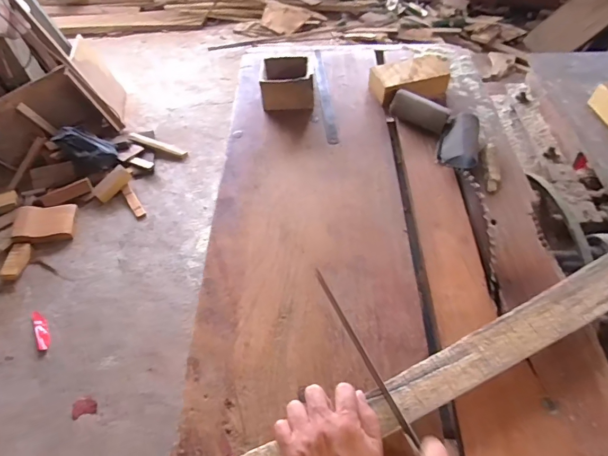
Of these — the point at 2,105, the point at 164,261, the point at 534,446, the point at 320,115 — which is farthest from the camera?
the point at 2,105

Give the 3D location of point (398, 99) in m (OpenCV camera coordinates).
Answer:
(0.165, -0.224, 0.728)

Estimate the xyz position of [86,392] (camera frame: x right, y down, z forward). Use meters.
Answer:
(-0.713, 0.539, 1.326)

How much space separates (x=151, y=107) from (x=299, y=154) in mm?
1907

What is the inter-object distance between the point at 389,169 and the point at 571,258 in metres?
0.306

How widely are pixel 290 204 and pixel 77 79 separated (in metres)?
1.780

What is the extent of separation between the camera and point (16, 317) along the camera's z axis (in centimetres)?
149.3

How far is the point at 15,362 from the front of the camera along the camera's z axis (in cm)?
139.3

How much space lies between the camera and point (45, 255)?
166.1 cm

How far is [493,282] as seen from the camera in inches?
21.18

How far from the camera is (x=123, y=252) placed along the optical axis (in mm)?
1680

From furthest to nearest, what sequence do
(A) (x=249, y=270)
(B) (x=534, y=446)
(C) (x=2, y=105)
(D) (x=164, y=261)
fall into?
1. (C) (x=2, y=105)
2. (D) (x=164, y=261)
3. (A) (x=249, y=270)
4. (B) (x=534, y=446)

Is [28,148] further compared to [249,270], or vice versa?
[28,148]

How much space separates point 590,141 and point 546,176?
99mm

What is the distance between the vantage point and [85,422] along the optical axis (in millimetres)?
1264

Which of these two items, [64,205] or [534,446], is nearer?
[534,446]

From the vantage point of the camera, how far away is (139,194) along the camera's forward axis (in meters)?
1.867

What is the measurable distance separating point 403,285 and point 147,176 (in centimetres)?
167.0

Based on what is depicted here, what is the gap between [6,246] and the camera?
1671 millimetres

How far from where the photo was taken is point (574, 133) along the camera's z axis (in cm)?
83.0

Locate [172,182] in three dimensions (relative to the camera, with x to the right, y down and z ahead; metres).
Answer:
(-0.616, -0.215, 1.906)

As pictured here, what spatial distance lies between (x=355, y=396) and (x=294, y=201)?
0.994ft
